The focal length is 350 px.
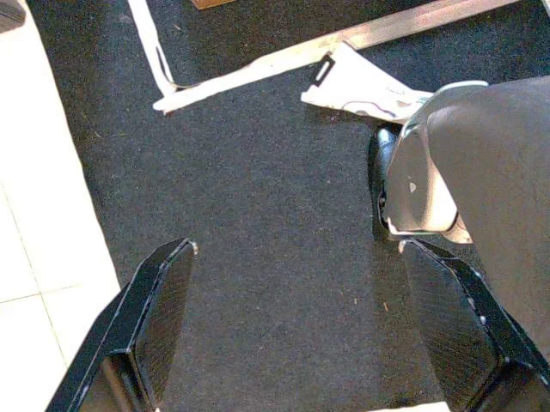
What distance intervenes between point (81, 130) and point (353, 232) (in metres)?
0.497

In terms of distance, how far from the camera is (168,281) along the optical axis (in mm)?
84

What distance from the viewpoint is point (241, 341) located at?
64.9cm

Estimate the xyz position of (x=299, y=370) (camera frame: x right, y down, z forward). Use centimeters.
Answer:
(4.0, 30.8, 65.1)

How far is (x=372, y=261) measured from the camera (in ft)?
1.984

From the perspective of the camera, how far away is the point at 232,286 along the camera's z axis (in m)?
0.631

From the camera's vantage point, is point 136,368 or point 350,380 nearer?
point 136,368

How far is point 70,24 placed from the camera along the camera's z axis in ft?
1.859

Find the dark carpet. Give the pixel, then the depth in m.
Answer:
(258, 215), 0.604 m

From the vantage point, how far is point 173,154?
23.31 inches

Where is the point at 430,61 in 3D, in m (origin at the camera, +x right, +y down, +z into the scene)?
(0.237, -0.223, 0.539)

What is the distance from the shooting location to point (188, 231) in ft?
2.024

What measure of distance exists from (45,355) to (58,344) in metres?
0.033

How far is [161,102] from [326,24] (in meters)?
0.293

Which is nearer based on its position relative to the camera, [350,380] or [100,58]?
[100,58]

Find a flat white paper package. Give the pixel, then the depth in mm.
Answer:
(360, 86), 542 mm

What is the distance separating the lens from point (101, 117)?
1.932 ft

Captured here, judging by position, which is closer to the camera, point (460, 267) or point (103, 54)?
point (460, 267)

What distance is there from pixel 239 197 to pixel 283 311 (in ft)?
0.722
